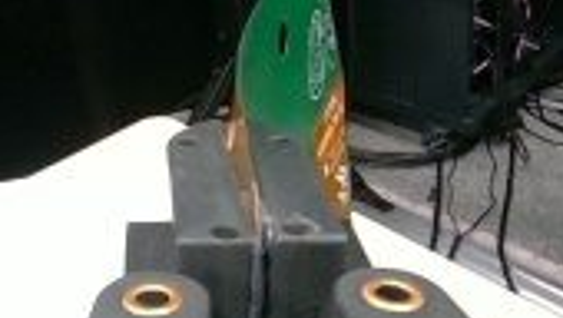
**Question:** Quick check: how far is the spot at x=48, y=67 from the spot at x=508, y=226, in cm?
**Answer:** 98.3 cm.

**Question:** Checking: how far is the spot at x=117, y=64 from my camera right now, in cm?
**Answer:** 140.2 cm.

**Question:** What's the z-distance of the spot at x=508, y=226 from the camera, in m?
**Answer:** 1.574 m.

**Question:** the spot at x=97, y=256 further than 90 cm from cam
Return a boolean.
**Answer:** False

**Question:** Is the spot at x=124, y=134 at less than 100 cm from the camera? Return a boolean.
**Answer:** True

